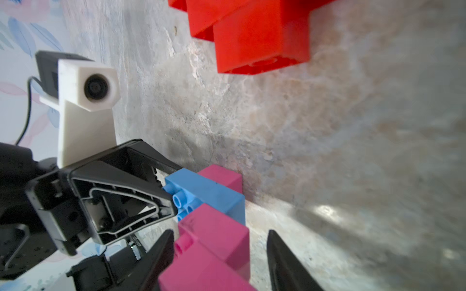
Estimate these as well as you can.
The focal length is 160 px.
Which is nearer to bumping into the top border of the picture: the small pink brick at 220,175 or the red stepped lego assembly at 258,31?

the red stepped lego assembly

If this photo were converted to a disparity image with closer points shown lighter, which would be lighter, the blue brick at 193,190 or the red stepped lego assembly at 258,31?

the red stepped lego assembly

